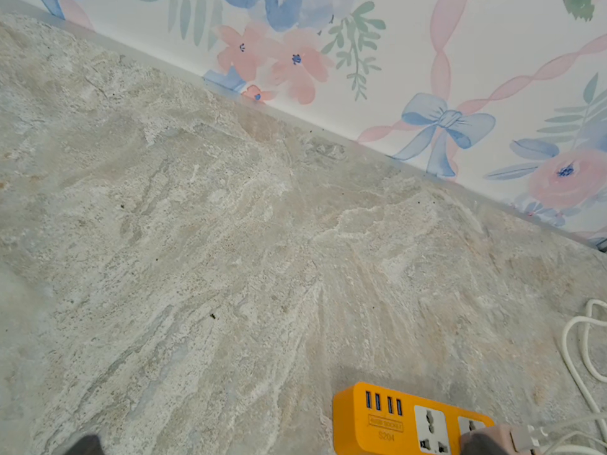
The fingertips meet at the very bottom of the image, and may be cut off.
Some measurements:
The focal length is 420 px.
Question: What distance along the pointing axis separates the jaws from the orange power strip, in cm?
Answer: about 16.2 cm

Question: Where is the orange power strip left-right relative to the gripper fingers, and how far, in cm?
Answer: right: 8.4 cm

